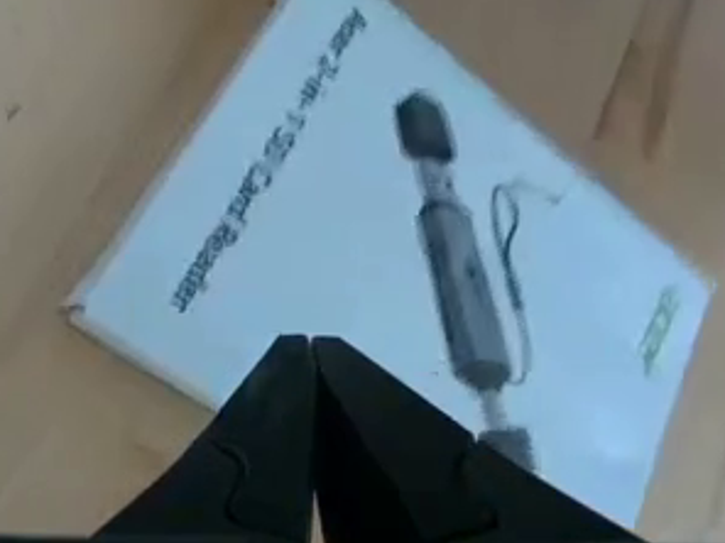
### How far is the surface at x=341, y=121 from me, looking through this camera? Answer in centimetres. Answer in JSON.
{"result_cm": 15.0}

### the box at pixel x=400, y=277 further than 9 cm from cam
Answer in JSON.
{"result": true}

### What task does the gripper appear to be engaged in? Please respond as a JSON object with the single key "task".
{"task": "reaching toward a white box on a wooden surface, possibly to pick it up"}

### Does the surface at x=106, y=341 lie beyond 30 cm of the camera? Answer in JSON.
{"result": false}

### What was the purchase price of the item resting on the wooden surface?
The purchase price cannot be determined from the photo.

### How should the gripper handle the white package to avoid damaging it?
Grip its edges gently, without crushing it.

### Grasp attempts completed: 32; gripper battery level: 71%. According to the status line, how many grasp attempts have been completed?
32 grasp attempts.

